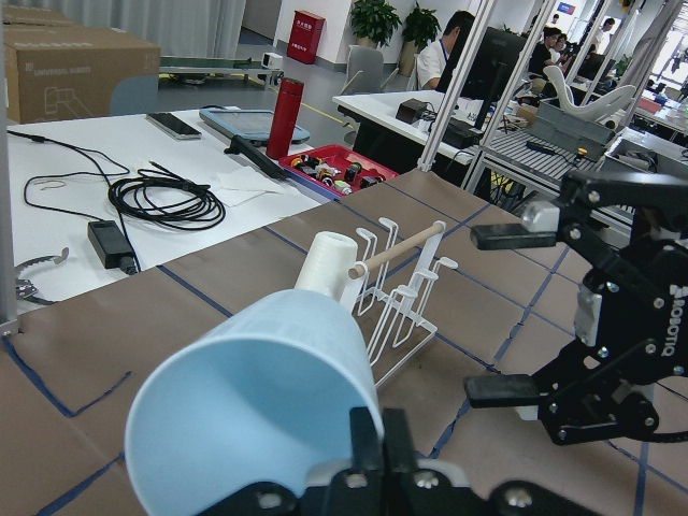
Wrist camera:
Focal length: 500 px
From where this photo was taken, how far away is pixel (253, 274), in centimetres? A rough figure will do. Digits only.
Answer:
79
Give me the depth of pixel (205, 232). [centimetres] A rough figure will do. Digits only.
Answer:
100
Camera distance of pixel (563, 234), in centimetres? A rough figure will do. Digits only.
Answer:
24
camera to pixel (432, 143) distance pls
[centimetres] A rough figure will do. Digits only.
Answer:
135
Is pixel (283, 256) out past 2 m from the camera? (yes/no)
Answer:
No
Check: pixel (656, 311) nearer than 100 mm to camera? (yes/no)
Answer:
No
